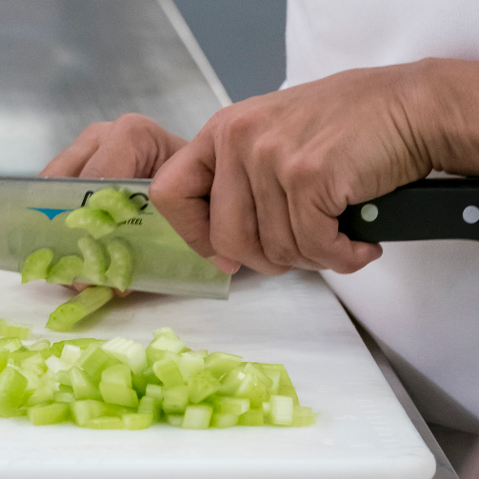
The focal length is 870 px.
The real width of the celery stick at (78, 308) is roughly 0.4 inches.
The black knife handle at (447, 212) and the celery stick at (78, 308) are 6.3 inches apart.
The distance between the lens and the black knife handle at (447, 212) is 12.6 inches.
